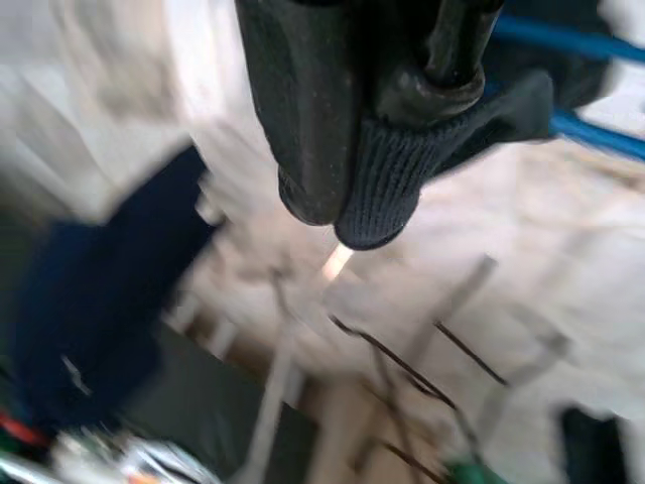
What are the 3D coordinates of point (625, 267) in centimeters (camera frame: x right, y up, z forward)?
(66.6, -6.6, 90.5)

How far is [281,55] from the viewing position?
68 mm

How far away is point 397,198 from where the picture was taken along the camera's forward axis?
2.99 inches

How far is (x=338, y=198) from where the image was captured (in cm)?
7.4

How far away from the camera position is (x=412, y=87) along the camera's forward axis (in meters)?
0.07

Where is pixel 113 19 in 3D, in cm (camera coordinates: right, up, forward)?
(-56.3, 57.8, 106.8)

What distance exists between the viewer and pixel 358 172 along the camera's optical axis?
0.07 metres

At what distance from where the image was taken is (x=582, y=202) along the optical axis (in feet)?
2.85

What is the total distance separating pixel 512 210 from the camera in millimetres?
931

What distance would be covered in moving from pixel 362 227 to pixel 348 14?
4.1 cm

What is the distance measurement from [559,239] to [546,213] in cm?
7.5

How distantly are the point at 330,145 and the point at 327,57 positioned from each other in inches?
0.56

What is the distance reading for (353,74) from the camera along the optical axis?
68 mm

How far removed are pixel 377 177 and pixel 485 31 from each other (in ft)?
0.09

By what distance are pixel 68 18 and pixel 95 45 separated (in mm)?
87

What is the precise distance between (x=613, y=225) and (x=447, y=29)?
1.00 meters

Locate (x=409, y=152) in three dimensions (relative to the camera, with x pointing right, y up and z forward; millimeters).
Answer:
(14, 15, 70)

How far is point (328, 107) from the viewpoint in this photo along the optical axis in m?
0.07
